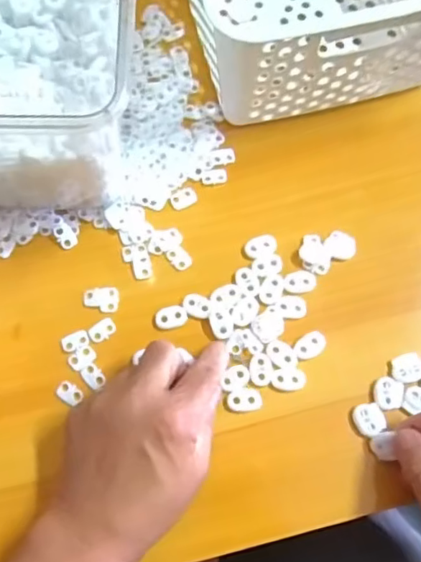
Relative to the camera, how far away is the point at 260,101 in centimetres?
42.2

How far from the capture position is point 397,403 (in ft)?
1.245

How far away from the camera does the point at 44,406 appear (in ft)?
1.271

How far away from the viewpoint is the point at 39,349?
0.399m

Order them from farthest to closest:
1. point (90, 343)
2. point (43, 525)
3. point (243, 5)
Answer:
point (243, 5), point (90, 343), point (43, 525)

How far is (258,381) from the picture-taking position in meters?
0.384

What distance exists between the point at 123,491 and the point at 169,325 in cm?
13.0

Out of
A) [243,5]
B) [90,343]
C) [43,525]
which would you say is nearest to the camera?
[43,525]

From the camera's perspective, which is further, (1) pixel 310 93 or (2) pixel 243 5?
(2) pixel 243 5

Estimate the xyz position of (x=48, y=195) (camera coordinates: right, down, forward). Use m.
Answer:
(-0.122, -0.064, 0.425)

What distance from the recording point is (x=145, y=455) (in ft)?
0.997

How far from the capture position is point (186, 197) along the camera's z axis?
43.4 cm

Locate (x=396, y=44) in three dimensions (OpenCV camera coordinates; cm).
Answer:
(12.5, -15.8, 39.8)

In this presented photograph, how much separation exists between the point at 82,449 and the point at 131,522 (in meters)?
0.050

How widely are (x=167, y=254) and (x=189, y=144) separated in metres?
0.090

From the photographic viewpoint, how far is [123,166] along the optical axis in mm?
433

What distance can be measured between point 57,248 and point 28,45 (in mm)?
144

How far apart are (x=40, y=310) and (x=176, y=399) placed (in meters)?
0.148

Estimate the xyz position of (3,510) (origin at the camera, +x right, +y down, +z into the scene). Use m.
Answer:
(-0.139, 0.154, 0.364)

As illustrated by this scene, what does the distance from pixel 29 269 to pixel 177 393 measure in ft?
0.552

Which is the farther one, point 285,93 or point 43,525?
point 285,93

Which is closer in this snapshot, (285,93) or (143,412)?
(143,412)

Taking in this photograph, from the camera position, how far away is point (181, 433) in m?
0.308
